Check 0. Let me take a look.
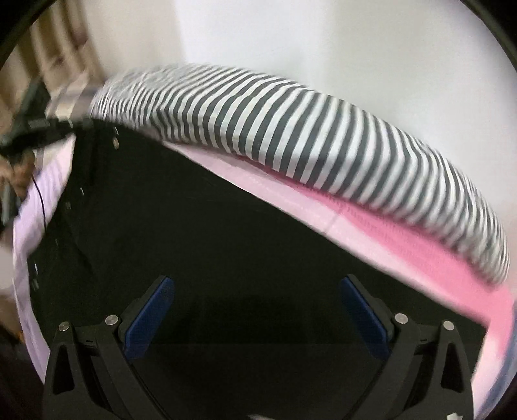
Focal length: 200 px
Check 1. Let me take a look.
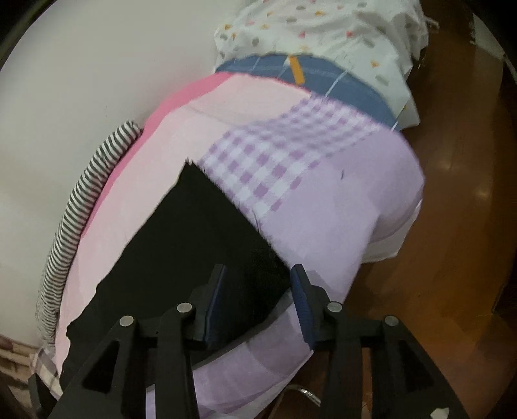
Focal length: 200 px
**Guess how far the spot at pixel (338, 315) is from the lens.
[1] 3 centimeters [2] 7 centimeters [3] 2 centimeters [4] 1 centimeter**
2

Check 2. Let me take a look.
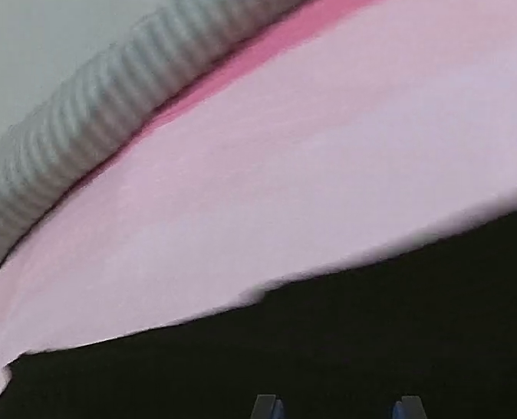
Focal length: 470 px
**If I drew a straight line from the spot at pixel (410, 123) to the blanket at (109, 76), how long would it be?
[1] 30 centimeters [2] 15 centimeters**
1

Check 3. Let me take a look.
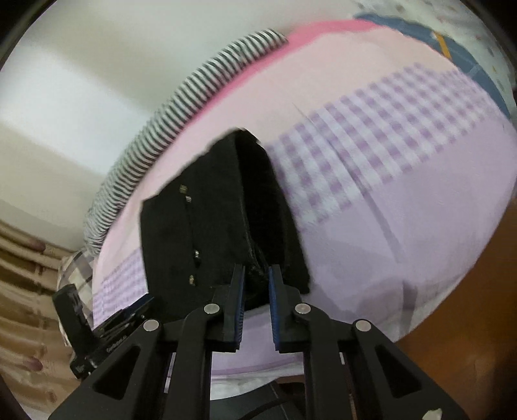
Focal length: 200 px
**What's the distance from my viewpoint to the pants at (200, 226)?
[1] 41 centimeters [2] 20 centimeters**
2

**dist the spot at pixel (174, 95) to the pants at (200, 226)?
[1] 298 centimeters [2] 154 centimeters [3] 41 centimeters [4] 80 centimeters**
3

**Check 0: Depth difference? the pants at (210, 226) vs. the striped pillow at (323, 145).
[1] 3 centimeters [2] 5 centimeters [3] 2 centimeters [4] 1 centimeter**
1

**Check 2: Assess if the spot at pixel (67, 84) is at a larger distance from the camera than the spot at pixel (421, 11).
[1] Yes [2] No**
1

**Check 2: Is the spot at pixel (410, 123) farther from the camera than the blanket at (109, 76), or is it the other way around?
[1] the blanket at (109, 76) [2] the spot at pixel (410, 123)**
1

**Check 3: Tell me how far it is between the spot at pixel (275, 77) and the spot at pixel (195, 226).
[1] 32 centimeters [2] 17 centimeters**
1

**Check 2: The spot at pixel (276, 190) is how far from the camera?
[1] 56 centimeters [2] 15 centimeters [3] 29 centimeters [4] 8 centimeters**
3

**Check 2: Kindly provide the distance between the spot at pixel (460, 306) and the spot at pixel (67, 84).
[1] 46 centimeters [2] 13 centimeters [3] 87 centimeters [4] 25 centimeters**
1

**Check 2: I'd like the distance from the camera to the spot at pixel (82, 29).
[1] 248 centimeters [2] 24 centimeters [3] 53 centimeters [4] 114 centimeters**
3

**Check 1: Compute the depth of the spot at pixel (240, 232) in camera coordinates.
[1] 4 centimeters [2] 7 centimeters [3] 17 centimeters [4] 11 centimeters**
3

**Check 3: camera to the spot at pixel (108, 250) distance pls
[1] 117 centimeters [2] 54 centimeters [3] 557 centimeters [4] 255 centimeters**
2

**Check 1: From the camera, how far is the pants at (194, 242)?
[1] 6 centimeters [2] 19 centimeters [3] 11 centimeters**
2

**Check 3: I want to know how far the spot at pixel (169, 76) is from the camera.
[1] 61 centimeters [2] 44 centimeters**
2

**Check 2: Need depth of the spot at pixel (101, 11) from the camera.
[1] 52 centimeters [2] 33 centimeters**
1

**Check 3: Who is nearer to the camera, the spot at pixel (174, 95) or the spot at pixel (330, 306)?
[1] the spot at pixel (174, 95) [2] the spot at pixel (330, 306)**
2

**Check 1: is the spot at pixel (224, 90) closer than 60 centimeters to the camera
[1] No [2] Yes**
2

